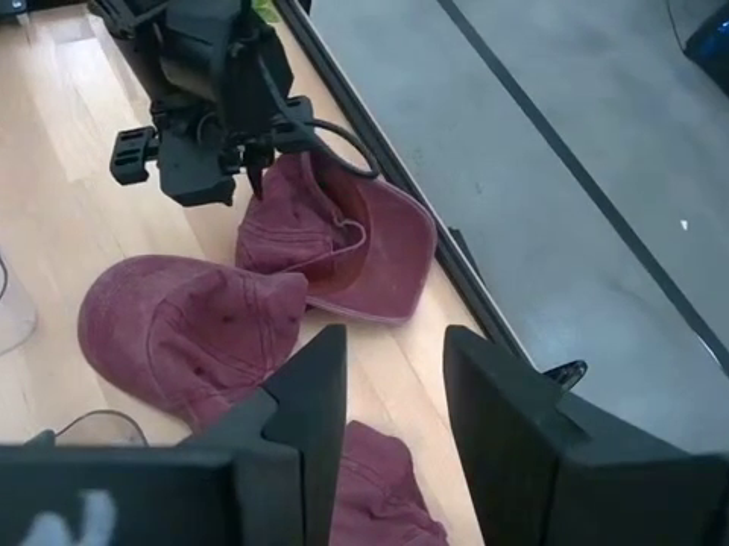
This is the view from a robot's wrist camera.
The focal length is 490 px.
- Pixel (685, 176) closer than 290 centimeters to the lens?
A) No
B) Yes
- B) Yes
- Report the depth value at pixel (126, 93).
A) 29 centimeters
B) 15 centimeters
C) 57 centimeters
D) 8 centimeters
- C) 57 centimeters
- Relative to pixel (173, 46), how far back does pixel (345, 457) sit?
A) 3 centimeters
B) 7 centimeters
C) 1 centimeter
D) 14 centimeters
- D) 14 centimeters
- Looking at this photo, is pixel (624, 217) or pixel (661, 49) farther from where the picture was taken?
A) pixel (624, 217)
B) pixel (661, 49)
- B) pixel (661, 49)
